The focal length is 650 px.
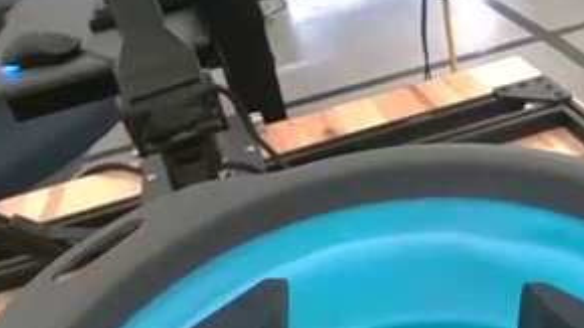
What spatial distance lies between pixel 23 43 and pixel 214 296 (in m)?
0.86

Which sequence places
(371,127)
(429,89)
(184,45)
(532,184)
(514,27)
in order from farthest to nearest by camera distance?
(514,27) → (429,89) → (371,127) → (184,45) → (532,184)

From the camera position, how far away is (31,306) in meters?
0.19

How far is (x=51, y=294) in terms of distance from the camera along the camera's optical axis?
0.19 metres

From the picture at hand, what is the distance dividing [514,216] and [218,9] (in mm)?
758

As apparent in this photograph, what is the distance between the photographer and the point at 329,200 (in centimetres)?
21.6

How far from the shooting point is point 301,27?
3584 millimetres

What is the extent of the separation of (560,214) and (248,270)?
0.10 meters

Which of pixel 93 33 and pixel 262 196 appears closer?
pixel 262 196

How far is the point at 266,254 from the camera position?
8.46 inches

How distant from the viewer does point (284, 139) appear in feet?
2.39

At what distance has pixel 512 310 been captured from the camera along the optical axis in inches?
8.01

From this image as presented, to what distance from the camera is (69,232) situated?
0.62m

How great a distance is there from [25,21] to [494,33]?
2323 mm

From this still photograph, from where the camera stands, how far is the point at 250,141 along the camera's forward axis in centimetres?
64.1

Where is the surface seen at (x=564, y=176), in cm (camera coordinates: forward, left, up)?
(18.9, -8.2, -0.4)

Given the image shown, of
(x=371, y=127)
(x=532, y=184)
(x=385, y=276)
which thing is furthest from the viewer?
(x=371, y=127)

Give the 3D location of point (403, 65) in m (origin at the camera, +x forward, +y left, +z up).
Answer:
(2.888, -0.504, 0.437)

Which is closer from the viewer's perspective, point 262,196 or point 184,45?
point 262,196

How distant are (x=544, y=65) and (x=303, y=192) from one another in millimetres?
2639

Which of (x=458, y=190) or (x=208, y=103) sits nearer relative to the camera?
(x=458, y=190)

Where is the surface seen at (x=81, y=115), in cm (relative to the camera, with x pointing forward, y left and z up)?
(173.3, 53.1, 12.1)
